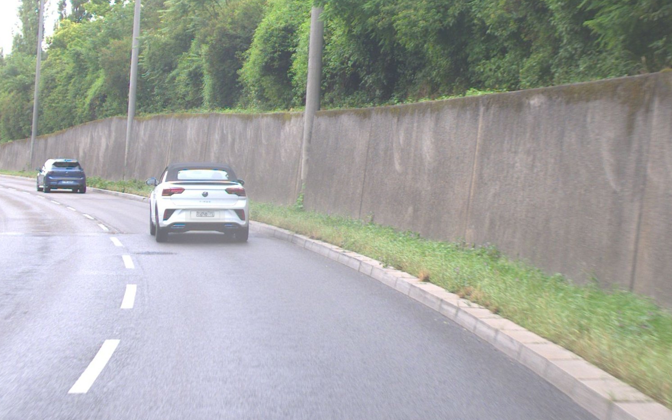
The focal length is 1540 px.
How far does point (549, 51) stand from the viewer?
89.3 ft

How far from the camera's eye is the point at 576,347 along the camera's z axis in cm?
1165

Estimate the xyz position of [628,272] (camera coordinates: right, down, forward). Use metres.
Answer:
(2.82, 0.60, 14.91)

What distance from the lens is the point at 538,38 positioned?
79.1ft

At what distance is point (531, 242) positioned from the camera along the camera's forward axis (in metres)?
18.9

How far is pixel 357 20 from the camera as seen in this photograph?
3441 cm

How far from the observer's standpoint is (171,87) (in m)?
72.4

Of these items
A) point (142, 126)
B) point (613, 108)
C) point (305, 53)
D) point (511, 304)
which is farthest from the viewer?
point (142, 126)

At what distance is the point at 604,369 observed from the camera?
34.9ft

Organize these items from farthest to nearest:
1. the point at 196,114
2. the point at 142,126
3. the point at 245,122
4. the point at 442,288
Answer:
the point at 142,126
the point at 196,114
the point at 245,122
the point at 442,288

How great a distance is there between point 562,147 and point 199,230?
1187cm

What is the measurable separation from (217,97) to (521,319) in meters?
51.9

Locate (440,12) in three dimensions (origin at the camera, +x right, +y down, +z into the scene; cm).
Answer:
(191, -358, 2812)

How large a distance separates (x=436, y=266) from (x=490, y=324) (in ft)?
16.8

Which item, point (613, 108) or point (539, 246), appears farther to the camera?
point (539, 246)

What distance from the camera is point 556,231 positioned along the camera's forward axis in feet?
58.6

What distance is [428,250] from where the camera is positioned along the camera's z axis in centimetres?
2041

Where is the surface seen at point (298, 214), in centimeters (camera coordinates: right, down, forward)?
(-80, 10, 3315)

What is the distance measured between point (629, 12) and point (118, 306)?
25.1 ft

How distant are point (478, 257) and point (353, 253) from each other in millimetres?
4667

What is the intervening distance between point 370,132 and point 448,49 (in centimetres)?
249

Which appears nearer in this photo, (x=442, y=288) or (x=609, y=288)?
(x=609, y=288)
